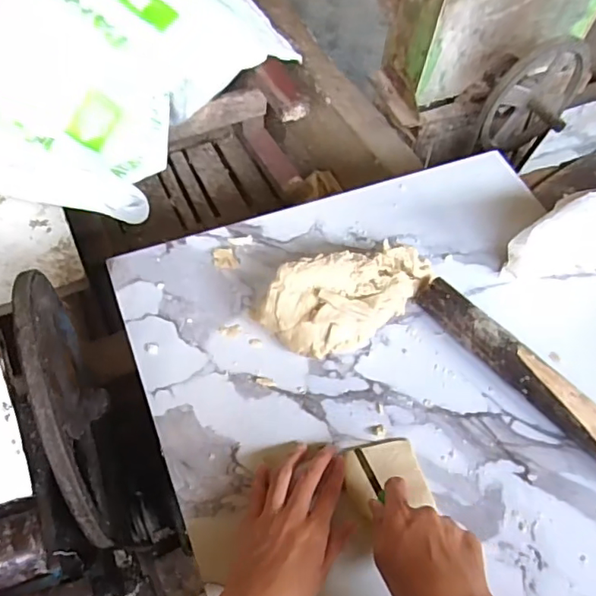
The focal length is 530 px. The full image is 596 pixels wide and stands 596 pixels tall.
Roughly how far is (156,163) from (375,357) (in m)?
0.59

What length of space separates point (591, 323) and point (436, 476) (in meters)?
0.24

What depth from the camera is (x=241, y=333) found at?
21.32 inches

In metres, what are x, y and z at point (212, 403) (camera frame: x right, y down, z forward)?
(-0.083, 0.103, 0.496)

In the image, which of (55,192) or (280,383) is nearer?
(280,383)

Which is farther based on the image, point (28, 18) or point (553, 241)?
point (28, 18)

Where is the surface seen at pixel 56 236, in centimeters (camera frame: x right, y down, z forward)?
(-39.6, -9.4, 86.7)

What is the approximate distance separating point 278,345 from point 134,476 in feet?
1.27

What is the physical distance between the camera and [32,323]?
14.99 inches

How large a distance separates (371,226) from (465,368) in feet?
0.65

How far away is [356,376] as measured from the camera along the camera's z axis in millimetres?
523

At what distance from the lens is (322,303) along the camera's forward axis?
1.654 feet

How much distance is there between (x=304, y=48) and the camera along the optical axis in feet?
3.93

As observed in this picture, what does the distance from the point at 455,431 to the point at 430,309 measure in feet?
0.40

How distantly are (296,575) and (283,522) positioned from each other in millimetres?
41

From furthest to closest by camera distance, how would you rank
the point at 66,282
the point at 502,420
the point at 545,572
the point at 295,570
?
the point at 66,282 > the point at 502,420 > the point at 545,572 > the point at 295,570

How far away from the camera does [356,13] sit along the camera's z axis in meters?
1.86

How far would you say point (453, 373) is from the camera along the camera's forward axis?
1.742 feet

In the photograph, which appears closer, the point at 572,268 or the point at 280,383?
the point at 280,383

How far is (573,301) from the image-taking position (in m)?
0.59

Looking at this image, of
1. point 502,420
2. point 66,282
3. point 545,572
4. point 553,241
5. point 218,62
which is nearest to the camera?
point 545,572

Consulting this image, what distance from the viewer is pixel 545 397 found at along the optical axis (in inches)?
19.32

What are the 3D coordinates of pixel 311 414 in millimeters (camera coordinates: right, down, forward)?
(12, 113, 495)
